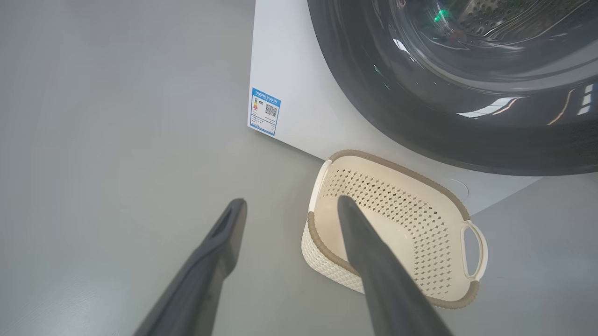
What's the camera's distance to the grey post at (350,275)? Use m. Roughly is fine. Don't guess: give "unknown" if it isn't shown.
unknown
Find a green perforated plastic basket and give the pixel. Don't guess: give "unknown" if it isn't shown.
unknown
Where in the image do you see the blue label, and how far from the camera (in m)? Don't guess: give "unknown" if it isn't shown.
(265,111), 0.49 m
